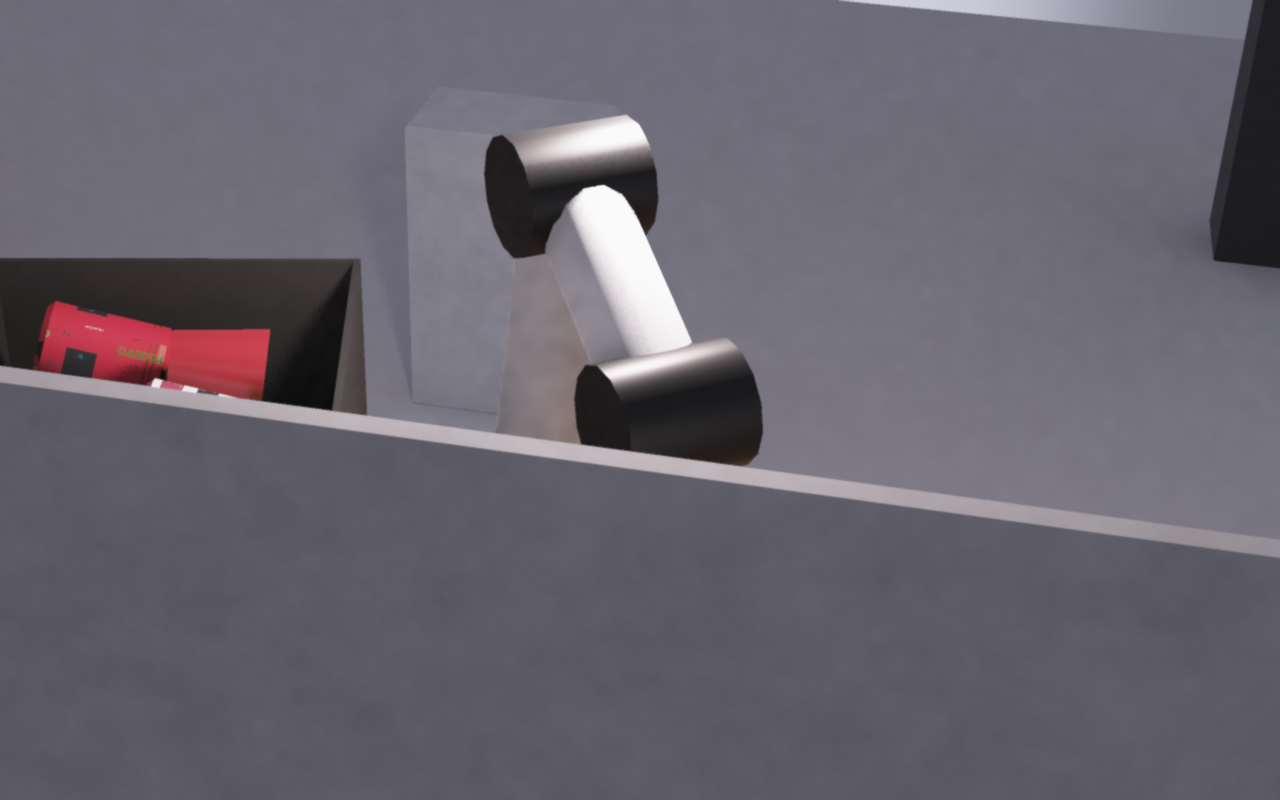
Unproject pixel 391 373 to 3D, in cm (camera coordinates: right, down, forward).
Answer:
(-52.4, -5.6, 419.9)

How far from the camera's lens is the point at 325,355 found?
2.242 metres

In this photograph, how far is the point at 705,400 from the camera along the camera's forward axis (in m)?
1.557

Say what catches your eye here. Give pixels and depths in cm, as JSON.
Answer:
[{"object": "jar", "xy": [102, 346], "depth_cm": 206.4}]

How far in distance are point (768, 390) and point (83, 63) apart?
8.347ft

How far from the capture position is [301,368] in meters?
2.249

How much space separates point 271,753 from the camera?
1.448m

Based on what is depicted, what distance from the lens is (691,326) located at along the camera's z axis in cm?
442.3

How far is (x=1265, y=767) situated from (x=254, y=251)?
144.99 inches

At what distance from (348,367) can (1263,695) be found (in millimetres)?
1051

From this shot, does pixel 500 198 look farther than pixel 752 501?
Yes

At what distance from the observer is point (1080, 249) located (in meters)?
4.827

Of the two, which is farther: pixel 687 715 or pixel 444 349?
pixel 444 349

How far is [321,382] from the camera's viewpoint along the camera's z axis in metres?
2.260

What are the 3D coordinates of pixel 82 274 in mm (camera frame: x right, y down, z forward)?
(-608, -137, 2173)

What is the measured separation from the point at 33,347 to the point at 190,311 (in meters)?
0.182

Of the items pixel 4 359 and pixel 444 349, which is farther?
pixel 444 349

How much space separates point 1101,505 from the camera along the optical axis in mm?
3849
